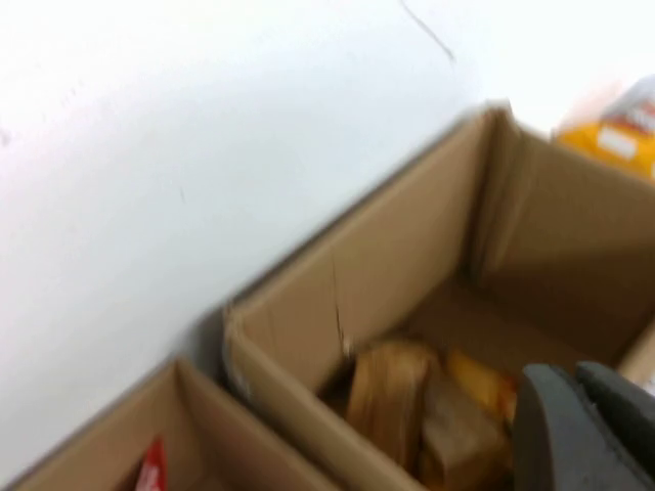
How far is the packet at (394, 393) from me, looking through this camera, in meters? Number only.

0.462

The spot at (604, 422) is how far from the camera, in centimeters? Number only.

8.9

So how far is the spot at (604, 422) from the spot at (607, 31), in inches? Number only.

23.3

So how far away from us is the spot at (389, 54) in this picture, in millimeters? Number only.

365

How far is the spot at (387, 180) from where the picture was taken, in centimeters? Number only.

44.8

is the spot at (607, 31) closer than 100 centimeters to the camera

Yes

